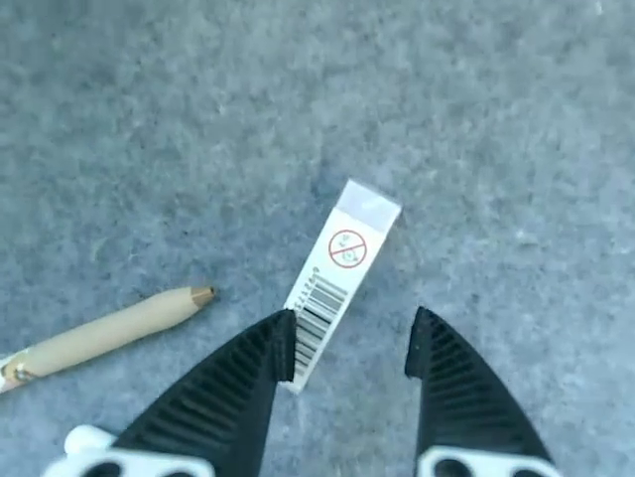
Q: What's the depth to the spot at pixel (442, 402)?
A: Maybe 9.0 centimeters.
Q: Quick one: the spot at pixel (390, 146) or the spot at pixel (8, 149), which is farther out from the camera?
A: Looks like the spot at pixel (8, 149).
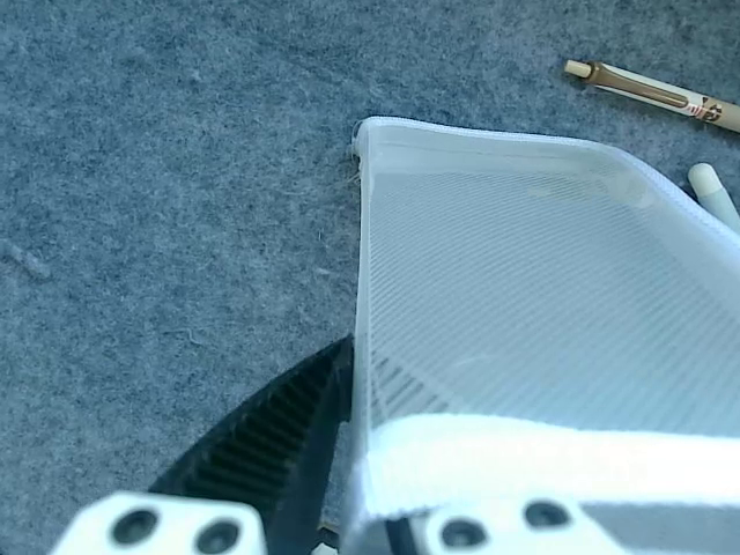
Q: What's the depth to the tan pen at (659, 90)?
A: Maybe 26.1 centimeters.
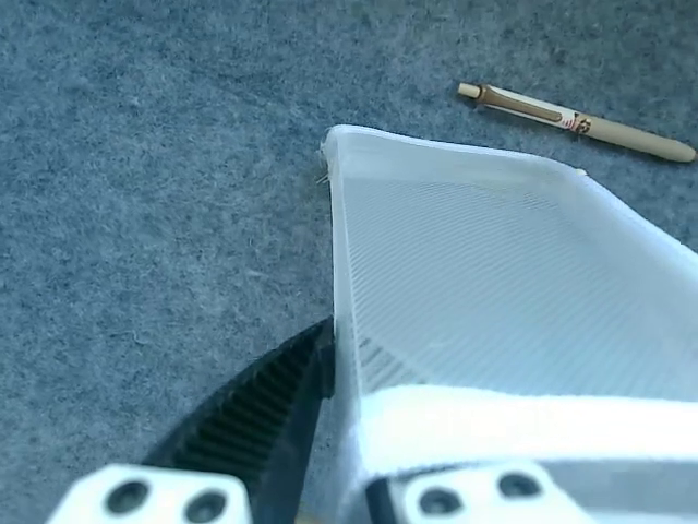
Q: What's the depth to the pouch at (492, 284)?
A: Maybe 20.1 centimeters.
